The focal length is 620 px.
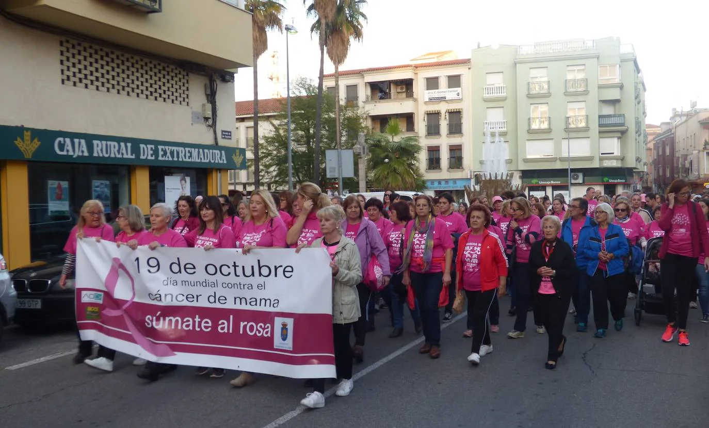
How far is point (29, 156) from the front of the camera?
12.1 m

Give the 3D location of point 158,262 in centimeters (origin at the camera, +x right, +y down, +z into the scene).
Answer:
(-200, 50, 638)

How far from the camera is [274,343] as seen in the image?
5.73 meters

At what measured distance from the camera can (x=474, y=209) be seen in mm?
6969

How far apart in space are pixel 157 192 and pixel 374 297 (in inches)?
342

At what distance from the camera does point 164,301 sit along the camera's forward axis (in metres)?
6.31

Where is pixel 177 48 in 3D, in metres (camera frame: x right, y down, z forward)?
(-4.23, -3.97, 14.94)

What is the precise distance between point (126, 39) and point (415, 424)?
1191 centimetres

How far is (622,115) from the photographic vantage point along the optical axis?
4975 centimetres

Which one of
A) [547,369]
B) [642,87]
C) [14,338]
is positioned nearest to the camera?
[547,369]

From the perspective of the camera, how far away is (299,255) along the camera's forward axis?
18.6 ft

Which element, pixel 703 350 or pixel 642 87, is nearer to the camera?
pixel 703 350

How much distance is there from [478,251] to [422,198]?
0.95 metres

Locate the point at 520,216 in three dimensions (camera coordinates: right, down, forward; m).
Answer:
(2.39, 0.03, 9.00)

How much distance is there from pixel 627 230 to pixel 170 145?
10.9 meters

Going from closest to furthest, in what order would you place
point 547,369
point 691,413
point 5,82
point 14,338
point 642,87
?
1. point 691,413
2. point 547,369
3. point 14,338
4. point 5,82
5. point 642,87

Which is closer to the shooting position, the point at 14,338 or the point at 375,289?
the point at 375,289

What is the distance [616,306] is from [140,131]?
37.4 ft

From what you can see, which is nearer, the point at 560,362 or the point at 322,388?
the point at 322,388

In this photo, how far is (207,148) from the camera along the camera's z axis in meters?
17.1

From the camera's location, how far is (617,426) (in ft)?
16.0

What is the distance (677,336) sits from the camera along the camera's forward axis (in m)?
7.89

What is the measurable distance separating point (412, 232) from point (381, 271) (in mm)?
886
